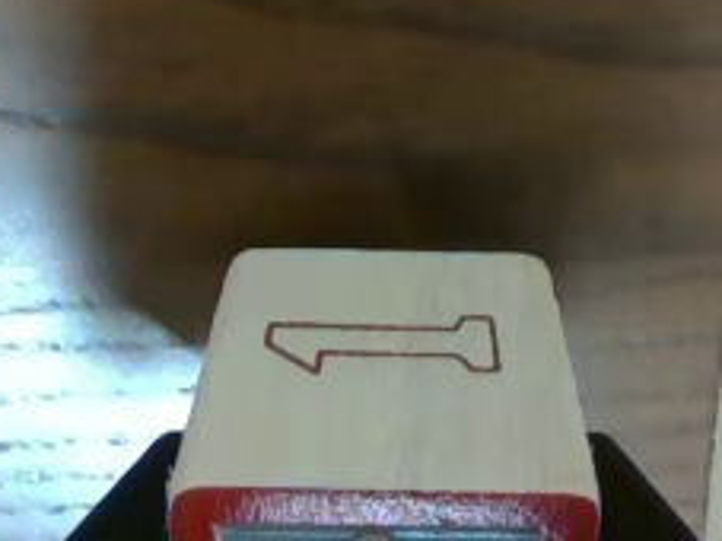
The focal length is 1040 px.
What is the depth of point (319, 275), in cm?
9.1
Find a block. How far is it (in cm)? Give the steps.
Pixel: (383, 488)
Edge pixels: (176, 472), (593, 472)
Size in the image = 593 - 176 = 417 px
Actual size ≈ 2.8 cm
Distance = focal length * actual size / size in the image = 1040 * 2.8 / 417 = 7.0 cm
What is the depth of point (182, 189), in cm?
10.5
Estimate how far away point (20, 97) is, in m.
0.101
